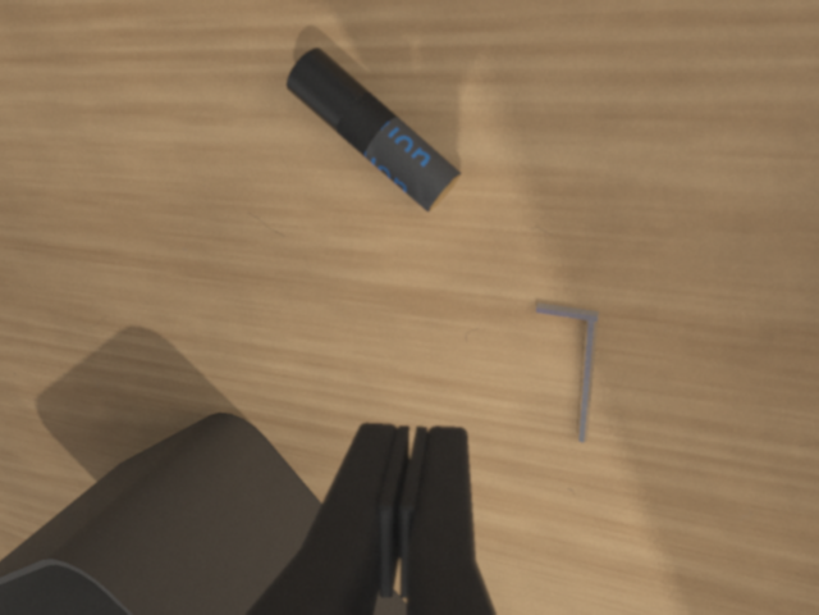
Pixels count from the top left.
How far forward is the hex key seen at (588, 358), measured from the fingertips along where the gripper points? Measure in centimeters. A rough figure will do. The hex key seen at (588, 358) is 7 cm ahead.
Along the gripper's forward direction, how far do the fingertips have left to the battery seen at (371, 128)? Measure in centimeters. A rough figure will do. The battery seen at (371, 128): 7 cm.
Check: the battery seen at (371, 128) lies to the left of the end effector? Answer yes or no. yes
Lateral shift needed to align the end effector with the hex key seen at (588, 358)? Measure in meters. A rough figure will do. Estimate: 0.04 m right.
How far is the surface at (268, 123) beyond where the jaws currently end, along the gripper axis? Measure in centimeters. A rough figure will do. Something like 10 cm.
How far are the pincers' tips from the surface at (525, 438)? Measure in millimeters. It measures 101 mm.
